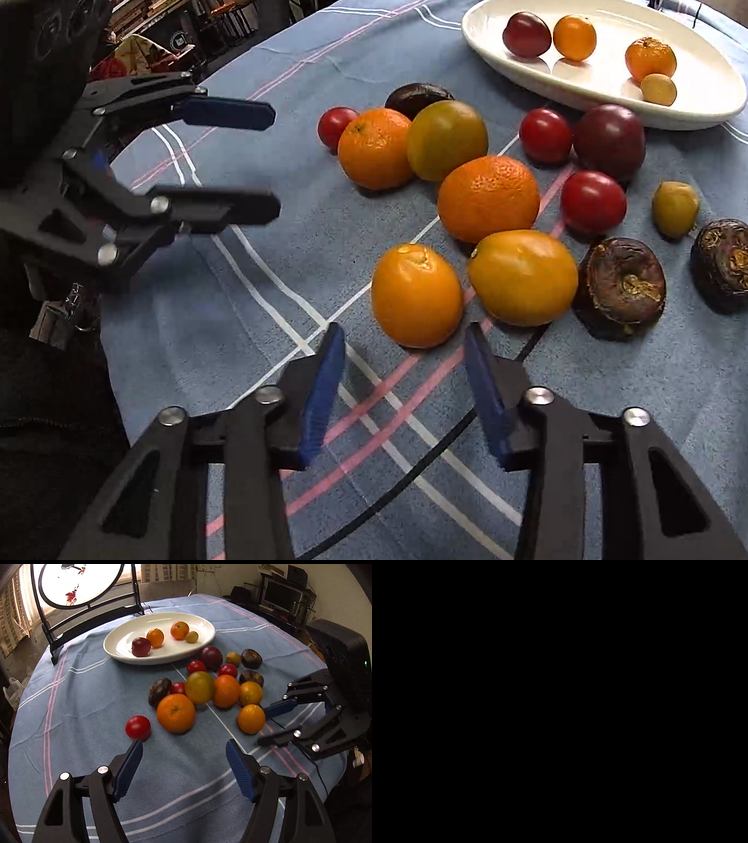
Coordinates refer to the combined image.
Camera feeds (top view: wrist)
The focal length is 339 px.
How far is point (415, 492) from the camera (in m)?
0.096
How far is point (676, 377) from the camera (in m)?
0.097
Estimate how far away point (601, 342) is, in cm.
11.6
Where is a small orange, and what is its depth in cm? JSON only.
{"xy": [415, 295], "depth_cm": 11.0}
